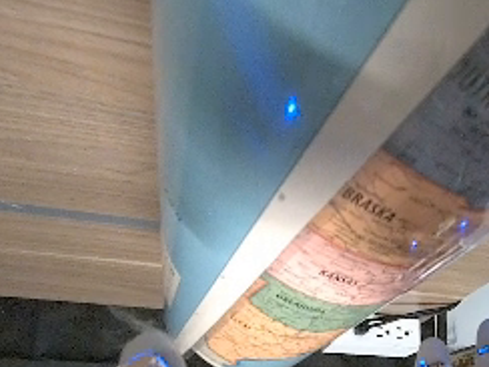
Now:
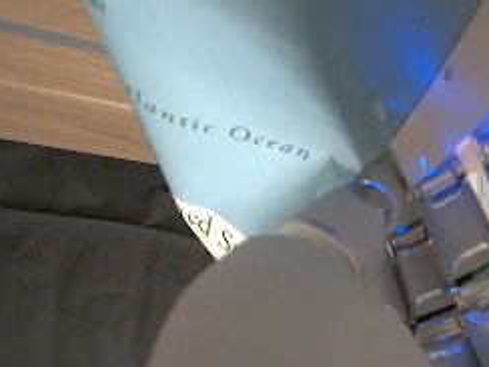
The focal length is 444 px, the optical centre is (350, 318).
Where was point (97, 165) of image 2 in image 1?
[130, 315]
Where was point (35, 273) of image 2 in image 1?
out of view
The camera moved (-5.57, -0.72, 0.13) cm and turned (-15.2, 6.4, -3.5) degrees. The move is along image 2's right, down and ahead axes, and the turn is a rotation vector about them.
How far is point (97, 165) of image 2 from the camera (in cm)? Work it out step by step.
Same point in image 1: (130, 315)
Lens distortion: small, but non-square pixels can throw off triangulation
Depth ≈ 62.4 cm
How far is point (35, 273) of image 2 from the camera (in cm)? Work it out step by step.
Same point in image 1: out of view, so can't triangulate
Depth ≈ 62.0 cm
